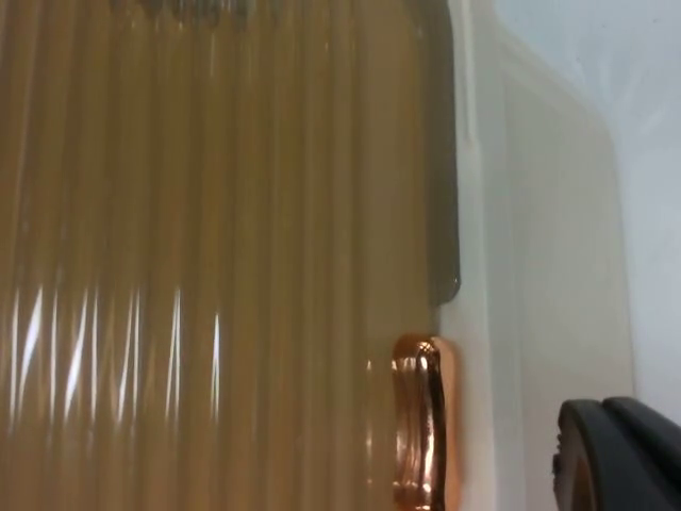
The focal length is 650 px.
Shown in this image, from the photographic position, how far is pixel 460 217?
0.604 ft

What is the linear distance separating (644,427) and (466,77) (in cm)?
12.1

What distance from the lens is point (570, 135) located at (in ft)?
0.88

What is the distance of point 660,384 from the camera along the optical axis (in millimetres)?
255

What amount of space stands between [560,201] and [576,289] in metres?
0.03

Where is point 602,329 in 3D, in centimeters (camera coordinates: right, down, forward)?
(10.2, 2.4, 25.9)

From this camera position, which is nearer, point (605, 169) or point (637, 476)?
point (637, 476)

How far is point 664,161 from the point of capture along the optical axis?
26.5cm

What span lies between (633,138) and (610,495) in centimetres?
22.5

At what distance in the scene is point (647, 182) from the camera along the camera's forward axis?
269 mm

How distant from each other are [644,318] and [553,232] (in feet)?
0.20

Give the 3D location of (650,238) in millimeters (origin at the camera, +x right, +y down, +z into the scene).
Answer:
(123, -11, 265)

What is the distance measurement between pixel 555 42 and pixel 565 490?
0.25m

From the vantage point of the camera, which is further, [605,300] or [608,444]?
[605,300]

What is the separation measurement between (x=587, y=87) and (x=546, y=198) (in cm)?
8.6

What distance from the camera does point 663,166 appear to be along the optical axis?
0.868 ft

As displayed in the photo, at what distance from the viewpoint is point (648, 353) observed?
0.26 meters

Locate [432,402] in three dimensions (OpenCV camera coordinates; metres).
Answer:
(0.022, 0.034, 0.164)

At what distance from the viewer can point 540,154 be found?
0.24 metres

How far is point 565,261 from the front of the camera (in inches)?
9.53

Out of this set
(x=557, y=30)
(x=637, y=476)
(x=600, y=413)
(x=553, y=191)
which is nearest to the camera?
(x=637, y=476)

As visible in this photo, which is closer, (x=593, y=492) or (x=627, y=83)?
(x=593, y=492)

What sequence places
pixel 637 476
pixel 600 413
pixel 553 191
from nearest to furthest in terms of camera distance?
pixel 637 476
pixel 600 413
pixel 553 191
